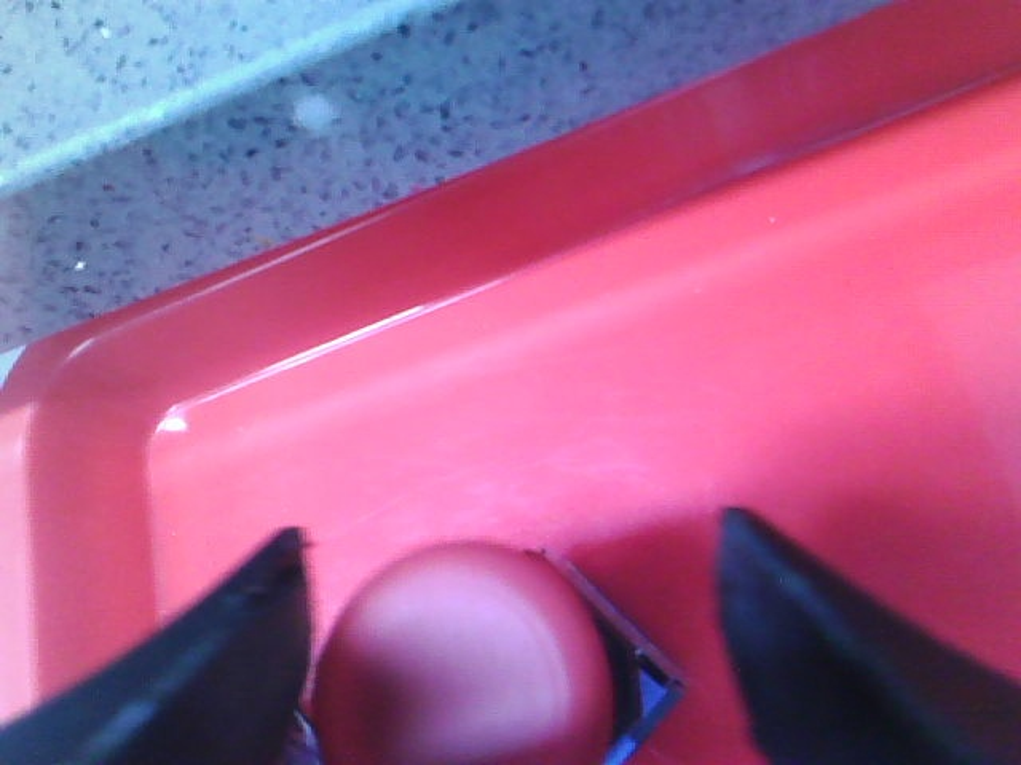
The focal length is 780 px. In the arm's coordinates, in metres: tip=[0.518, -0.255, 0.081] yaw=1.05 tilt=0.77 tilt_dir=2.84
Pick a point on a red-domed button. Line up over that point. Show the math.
Red-domed button: at (461, 663)
Going straight down, the gripper lands at: (525, 579)
Error right in the picture ≈ -0.003 m
Error up in the picture ≈ -0.012 m
Picture right, in the arm's axes = (cos(yaw), sin(yaw)) = (cos(1.05), sin(1.05)) = (0.498, 0.867)
Picture up, in the arm's axes = (-sin(yaw), cos(yaw)) = (-0.867, 0.498)
Move = error right * picture right + error up * picture up = -0.003 * (0.498, 0.867) + (-0.012) * (-0.867, 0.498) = (0.009, -0.009) m
Target = tip + move = (0.518, -0.255) + (0.009, -0.009) = (0.527, -0.264) m
Length of the move = sqrt(0.009^2 + (-0.009)^2) = 0.013 m
Lined up already (within 0.02 m)? 0.013 < 0.02, so yes
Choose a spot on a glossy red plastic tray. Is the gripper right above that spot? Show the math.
Glossy red plastic tray: at (559, 319)
Going straight down, the gripper lands at: (525, 579)
Error right in the picture ≈ -0.002 m
Error up in the picture ≈ 0.067 m
Picture right, in the arm's axes = (cos(yaw), sin(yaw)) = (cos(1.05), sin(1.05)) = (0.498, 0.867)
Picture up, in the arm's axes = (-sin(yaw), cos(yaw)) = (-0.867, 0.498)
Move = error right * picture right + error up * picture up = -0.002 * (0.498, 0.867) + 0.067 * (-0.867, 0.498) = (-0.059, 0.032) m
Target = tip + move = (0.518, -0.255) + (-0.059, 0.032) = (0.459, -0.223) m
Length of the move = sqrt((-0.059)^2 + 0.032^2) = 0.067 m
Lined up (within 0.02 m)? 0.067 >= 0.02, so no
